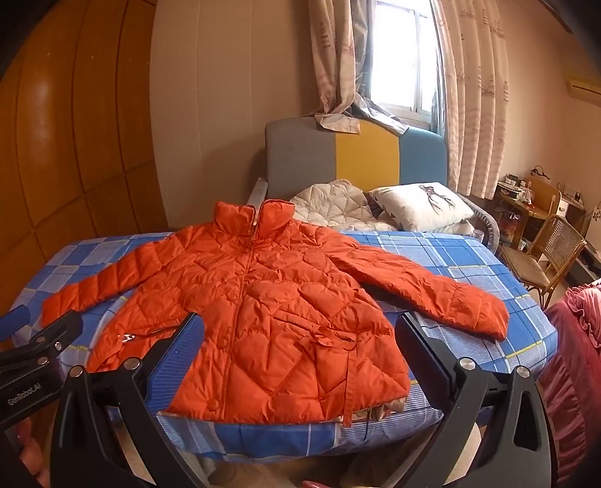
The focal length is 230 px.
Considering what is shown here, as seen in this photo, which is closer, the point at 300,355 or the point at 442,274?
the point at 300,355

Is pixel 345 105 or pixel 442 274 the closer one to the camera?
pixel 442 274

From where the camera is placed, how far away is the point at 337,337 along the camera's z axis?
31.9cm

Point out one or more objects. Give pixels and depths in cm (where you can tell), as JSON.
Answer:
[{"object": "bed", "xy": [450, 263], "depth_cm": 55.1}, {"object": "pillow", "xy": [420, 205], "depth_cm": 89.4}, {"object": "wicker chair", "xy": [544, 255]}, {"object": "white quilt", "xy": [330, 205], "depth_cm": 104.9}, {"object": "red cloth", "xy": [574, 357]}]

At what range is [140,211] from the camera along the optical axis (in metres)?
1.30

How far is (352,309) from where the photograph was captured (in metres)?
0.36

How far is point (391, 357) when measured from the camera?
265 millimetres

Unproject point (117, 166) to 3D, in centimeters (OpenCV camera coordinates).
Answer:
(-109.7, -51.3, 101.5)

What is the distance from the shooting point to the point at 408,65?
3.641ft

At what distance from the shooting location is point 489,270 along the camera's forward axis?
1.691 ft

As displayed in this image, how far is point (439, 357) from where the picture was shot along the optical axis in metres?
0.07

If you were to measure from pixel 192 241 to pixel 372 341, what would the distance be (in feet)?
1.64

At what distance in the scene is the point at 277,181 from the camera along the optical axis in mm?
1191

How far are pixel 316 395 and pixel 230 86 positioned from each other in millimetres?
1634

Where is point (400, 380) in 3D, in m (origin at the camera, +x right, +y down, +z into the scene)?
(0.123, 0.156, 0.233)

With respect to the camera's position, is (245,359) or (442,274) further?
(442,274)

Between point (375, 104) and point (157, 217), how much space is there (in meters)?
1.72

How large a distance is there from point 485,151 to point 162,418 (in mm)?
1995
